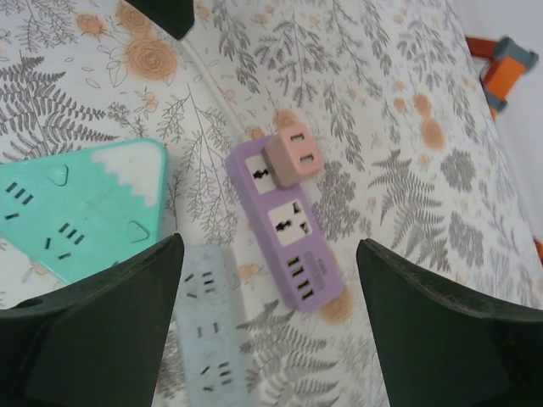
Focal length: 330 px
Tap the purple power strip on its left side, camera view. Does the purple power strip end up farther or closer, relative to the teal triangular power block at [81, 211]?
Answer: farther
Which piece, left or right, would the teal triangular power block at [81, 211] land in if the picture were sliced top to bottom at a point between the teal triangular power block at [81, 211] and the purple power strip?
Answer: left
